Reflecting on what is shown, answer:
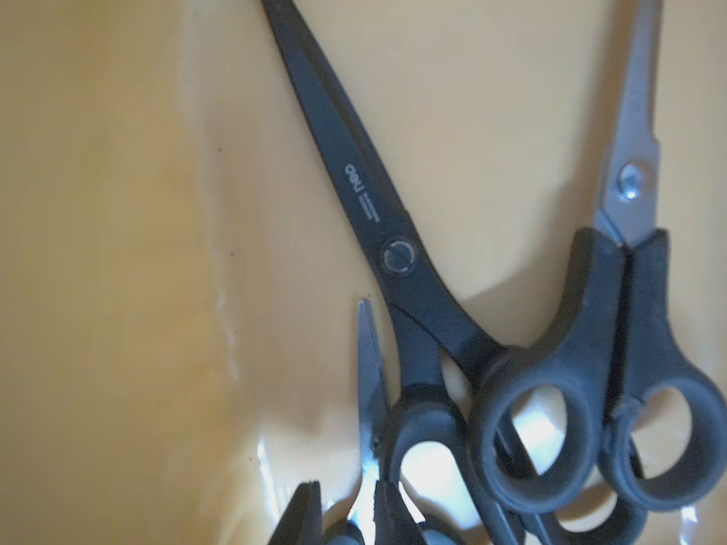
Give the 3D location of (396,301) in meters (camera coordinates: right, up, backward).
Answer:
(0.009, -0.008, -0.095)

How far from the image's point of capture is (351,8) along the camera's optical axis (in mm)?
88

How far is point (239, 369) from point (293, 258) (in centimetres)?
3.4

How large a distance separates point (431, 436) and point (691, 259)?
81 mm

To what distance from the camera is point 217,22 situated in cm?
8.8

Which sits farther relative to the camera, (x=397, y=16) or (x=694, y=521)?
(x=694, y=521)

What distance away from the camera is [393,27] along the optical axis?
8.7cm

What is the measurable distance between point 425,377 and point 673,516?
0.091 m

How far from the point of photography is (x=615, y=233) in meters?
0.089

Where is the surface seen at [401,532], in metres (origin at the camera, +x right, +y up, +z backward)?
(0.007, -0.049, -0.070)

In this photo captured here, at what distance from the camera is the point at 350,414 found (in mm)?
103

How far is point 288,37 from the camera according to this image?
88mm

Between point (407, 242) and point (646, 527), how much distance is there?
113 mm

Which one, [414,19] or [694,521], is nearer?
[414,19]

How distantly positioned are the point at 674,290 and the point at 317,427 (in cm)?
10.4

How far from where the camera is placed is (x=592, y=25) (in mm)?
89

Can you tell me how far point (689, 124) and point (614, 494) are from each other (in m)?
0.096

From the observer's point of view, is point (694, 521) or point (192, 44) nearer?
point (192, 44)

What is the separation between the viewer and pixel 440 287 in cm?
9.4

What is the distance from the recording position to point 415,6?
8.7 cm

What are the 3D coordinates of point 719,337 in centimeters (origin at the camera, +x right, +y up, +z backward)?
(9.6, -1.7, -9.9)
